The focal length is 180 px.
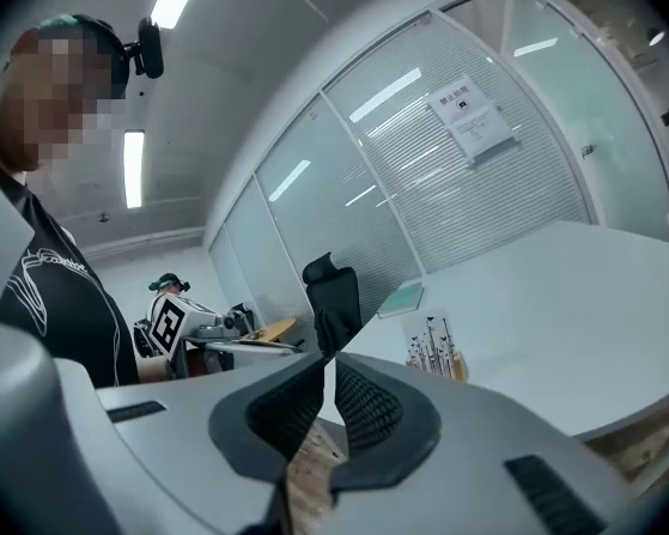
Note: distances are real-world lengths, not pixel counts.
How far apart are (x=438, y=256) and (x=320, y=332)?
0.87 metres

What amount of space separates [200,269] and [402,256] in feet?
11.30

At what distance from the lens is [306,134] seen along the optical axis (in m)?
1.28

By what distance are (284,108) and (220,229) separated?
6.384ft

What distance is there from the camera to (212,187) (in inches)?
92.94

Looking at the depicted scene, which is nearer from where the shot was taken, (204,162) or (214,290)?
(204,162)

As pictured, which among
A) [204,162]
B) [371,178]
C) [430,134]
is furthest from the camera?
[204,162]

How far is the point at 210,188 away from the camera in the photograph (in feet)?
7.91

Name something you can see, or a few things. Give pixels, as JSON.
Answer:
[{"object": "narrow slit", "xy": [329, 365]}]

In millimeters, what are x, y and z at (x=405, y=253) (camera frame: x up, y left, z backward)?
(93, -456, -1118)

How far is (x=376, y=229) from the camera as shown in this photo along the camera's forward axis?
1186mm

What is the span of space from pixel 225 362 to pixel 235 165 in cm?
247.7

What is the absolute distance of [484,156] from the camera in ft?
2.32

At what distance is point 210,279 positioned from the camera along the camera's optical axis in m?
2.96

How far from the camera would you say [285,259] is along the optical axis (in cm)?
177.3

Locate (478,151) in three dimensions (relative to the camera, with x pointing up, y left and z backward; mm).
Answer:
(620, -768, -713)

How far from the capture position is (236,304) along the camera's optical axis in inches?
109.53

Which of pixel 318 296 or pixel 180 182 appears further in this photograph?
pixel 180 182
